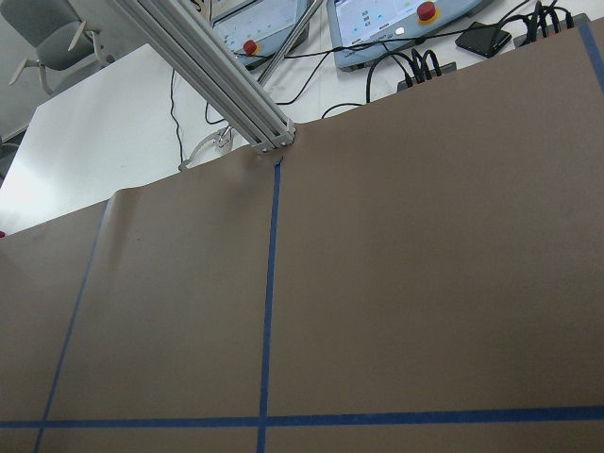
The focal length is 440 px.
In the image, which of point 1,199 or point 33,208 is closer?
point 33,208

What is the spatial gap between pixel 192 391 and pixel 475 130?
45.6 centimetres

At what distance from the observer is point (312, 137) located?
62.4 cm

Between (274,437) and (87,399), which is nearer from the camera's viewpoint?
(274,437)

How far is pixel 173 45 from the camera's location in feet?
1.616

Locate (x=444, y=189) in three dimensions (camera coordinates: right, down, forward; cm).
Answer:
(15.7, -4.0, 48.2)

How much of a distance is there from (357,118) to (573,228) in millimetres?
303

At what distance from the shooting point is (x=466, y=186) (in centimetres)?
47.0

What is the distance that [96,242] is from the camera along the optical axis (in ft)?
2.615

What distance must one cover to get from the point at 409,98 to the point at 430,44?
224 mm

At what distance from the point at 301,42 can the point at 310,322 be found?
657 millimetres

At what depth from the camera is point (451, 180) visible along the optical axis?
1.583ft

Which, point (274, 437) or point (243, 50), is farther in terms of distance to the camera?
point (243, 50)

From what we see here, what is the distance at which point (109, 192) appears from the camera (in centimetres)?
106.3

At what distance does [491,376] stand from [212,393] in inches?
12.34

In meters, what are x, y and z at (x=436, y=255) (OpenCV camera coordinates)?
(0.139, 0.031, 0.454)

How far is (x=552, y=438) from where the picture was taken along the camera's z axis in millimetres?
338

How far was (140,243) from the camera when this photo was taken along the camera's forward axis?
725mm

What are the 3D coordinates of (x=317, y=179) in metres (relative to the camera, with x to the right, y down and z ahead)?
(0.019, -0.061, 0.584)

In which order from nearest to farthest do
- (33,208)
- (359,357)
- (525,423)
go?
(525,423) < (359,357) < (33,208)

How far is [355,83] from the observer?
2.570 ft

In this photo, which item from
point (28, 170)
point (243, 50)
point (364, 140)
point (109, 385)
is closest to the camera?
point (364, 140)

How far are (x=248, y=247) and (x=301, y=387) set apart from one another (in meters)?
0.206
